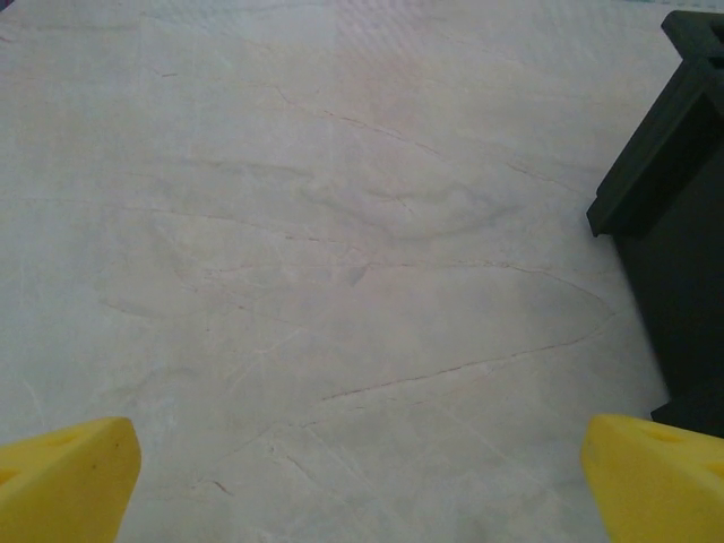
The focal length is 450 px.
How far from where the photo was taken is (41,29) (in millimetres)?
280

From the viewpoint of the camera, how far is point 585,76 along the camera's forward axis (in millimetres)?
275

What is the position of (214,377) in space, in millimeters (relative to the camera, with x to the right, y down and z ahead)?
(-48, 36, 152)

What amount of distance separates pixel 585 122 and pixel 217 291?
21.7cm

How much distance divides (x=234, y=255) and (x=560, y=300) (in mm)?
133

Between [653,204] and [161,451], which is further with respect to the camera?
[653,204]

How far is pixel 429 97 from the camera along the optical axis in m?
0.254

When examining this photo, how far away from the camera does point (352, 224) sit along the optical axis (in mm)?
195

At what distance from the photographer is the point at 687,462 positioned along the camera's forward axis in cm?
6.9

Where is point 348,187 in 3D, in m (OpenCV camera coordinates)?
(-0.003, -0.040, 0.209)

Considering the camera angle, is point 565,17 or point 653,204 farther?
point 565,17

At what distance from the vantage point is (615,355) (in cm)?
16.3

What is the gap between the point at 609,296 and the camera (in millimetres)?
178

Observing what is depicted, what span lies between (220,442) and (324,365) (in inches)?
1.64

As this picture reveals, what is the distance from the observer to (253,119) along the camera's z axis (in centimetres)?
23.6

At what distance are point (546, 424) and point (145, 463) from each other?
0.129 metres
